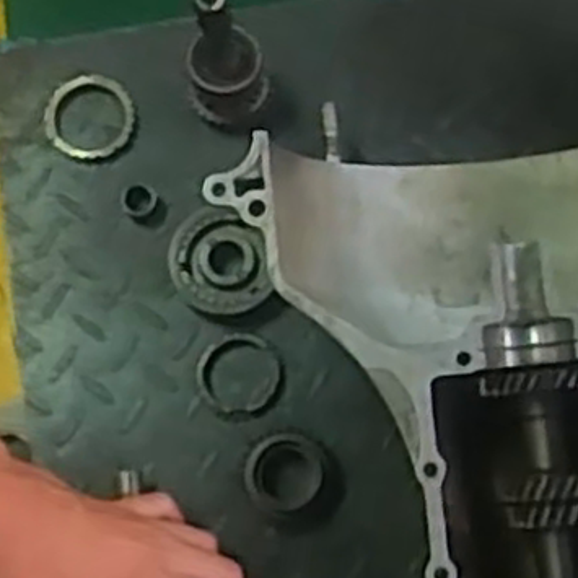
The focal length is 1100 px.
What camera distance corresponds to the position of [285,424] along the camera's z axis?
68.4 centimetres

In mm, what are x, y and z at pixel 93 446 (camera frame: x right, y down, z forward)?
(-119, 97, 684)

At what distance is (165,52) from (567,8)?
0.886 feet

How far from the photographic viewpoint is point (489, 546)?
63.9 cm

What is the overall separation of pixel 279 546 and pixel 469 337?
0.190 m

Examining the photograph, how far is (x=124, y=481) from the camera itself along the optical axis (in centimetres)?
65.9

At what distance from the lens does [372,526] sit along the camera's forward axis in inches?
26.16

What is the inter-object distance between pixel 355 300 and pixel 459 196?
4.08 inches

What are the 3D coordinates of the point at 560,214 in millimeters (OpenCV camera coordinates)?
(172, -48, 690)

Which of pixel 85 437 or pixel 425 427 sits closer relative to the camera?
pixel 425 427

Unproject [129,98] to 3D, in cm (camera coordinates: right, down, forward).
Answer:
(-10.4, -12.4, 73.4)

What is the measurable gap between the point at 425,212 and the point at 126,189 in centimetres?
19.2

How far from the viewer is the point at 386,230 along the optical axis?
2.255 feet

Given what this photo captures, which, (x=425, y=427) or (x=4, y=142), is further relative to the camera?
(x=4, y=142)

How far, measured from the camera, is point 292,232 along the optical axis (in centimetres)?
64.5

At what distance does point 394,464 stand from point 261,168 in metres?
0.209

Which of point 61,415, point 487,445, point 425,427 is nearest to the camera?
point 425,427

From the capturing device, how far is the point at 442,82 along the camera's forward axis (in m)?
0.735

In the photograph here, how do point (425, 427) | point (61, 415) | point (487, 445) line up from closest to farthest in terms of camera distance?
point (425, 427), point (487, 445), point (61, 415)

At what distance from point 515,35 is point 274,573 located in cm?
38.3

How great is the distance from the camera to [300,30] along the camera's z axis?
29.23 inches

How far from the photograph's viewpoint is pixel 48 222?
72.2cm
